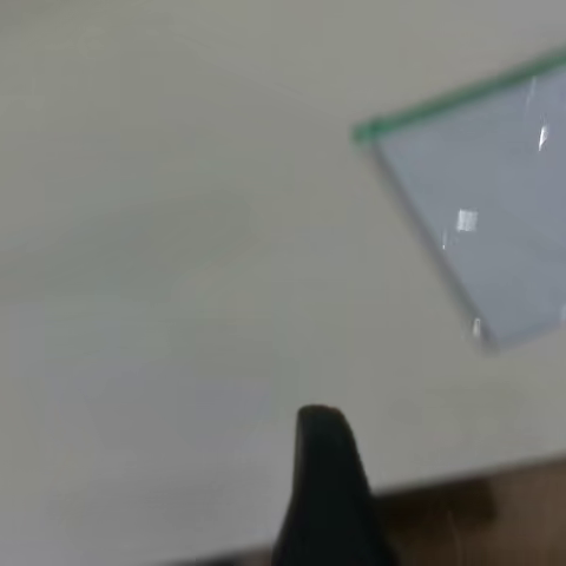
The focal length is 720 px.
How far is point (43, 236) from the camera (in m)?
0.630
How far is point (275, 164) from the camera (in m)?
0.652
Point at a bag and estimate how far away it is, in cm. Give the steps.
Position in the image: (502, 225)
Endpoints: (461, 89), (551, 329)
Span in pixels = sqrt((551 - 461)^2 + (329 - 89)^2) = 256 px
True span ≈ 23.7 cm
Distance from the camera = focal length * true span / span in pixels = 720 * 23.7 / 256 = 66.7 cm
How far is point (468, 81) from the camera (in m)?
0.679
